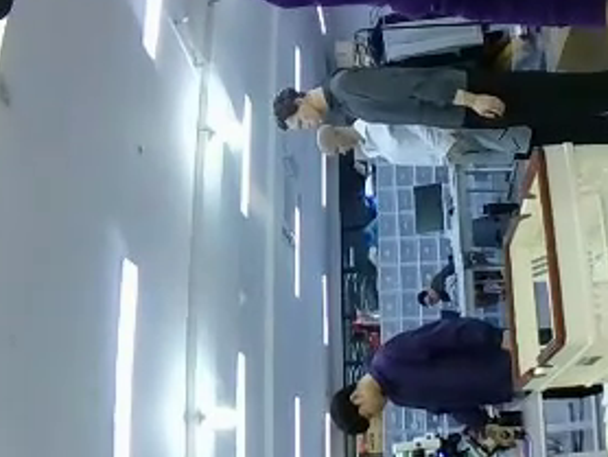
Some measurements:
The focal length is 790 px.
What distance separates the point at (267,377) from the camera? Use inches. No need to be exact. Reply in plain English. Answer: From where the picture was taken, the point at (267,377) is about 174 inches away.
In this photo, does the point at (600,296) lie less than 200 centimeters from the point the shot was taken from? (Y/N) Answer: Y
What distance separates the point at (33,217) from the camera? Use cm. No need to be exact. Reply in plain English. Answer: From where the picture was taken, the point at (33,217) is about 249 centimeters away.
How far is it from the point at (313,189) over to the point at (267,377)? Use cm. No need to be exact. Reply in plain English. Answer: A string stretched from the point at (313,189) to the point at (267,377) would measure 135 centimeters.
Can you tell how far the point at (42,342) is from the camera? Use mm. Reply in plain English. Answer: The point at (42,342) lies at roughly 2475 millimeters from the camera.
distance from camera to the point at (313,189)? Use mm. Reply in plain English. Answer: From the lens, the point at (313,189) is about 5152 millimeters away.
